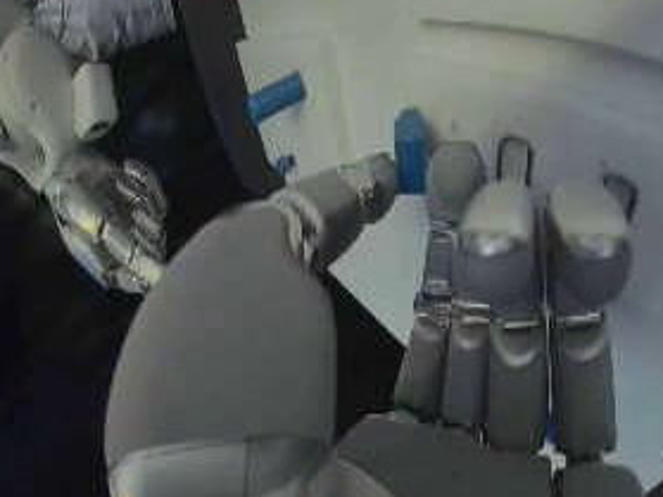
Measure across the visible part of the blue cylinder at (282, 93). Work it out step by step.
Actual span ≈ 3.8 cm
Endpoints: (248, 112), (302, 83)
Span in the image = √((302 − 248)² + (112 − 83)²) = 61 px
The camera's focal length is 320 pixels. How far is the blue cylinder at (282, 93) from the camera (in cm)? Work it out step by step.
Depth = focal length × actual span ÷ span in the image = 320 × 3.8 ÷ 61 = 19.9 cm
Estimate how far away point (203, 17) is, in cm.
36.6
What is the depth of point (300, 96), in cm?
20.0
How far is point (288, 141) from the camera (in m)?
0.26
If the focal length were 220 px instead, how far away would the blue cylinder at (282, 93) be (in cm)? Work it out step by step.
Depth = focal length × actual span ÷ span in the image = 220 × 3.8 ÷ 61 = 13.7 cm
